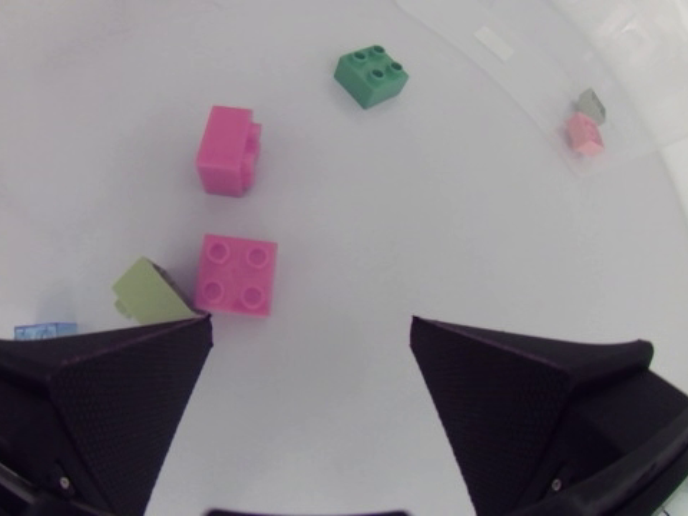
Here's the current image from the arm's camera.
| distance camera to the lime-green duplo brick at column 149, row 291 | 10.5 cm |
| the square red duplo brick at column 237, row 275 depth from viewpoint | 12.6 cm |
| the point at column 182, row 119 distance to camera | 15.3 cm |
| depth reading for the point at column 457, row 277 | 17.4 cm |
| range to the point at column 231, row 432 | 12.9 cm |
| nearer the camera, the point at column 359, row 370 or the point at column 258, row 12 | the point at column 359, row 370 |
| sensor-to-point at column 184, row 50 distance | 16.1 cm |
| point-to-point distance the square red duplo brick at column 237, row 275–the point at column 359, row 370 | 7.3 cm |
